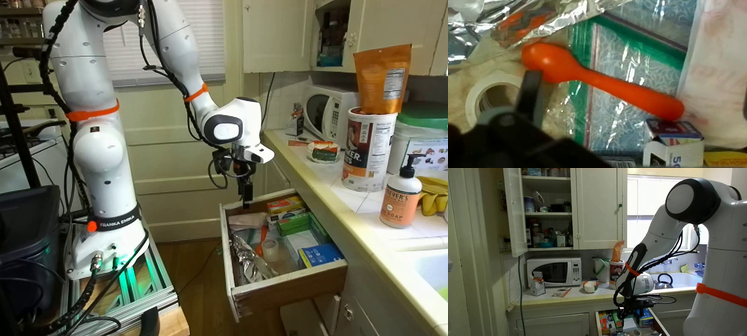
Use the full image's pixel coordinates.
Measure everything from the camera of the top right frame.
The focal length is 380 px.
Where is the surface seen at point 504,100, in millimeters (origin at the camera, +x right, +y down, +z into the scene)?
(-87, 15, 350)

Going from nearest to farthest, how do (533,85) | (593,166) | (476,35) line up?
(593,166)
(533,85)
(476,35)

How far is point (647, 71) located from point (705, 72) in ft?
0.166

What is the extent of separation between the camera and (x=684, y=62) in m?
0.352

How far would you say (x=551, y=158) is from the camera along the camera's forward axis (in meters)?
0.093

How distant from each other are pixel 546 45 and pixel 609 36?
0.058 metres

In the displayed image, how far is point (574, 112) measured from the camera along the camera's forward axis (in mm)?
359

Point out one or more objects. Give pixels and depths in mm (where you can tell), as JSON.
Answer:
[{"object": "orange spoon", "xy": [620, 90], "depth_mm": 355}, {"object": "tape roll", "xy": [492, 85]}]

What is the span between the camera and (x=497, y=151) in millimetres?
111

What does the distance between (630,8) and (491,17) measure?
12.4 cm

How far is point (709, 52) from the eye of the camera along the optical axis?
13.03 inches

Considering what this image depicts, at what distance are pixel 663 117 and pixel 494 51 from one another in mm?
166

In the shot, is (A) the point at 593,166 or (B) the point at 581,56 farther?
(B) the point at 581,56

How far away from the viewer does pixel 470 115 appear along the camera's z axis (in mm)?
299

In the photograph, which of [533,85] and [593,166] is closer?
[593,166]

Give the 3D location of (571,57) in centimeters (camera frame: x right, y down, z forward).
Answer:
(-2.4, -2.4, 34.0)

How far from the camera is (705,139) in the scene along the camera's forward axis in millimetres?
363

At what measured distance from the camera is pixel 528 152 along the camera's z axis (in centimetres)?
9.7
